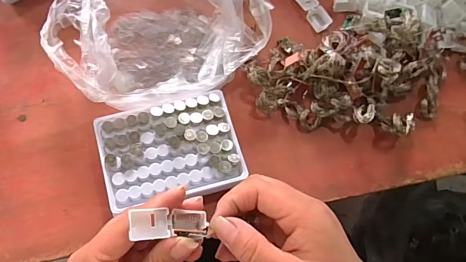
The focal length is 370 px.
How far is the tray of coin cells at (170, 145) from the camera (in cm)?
36.1
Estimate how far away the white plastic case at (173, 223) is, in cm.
24.4
